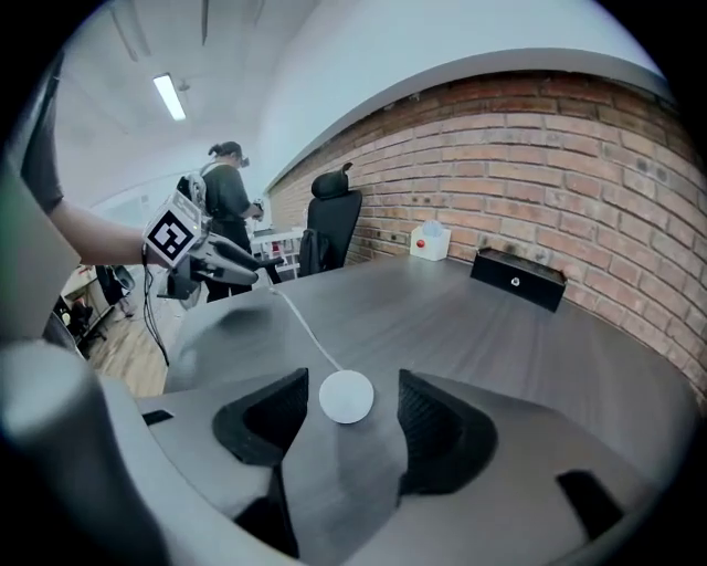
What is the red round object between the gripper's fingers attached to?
The round object is white, and it's attached to a white cable.

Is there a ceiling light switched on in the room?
Yes, a bright rectangular light is on at the upper left.

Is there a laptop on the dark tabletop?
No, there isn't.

does the case near column 348, row 397 sit further than 20 cm away from the lens
Write 1 for yes and 0 for no.
0

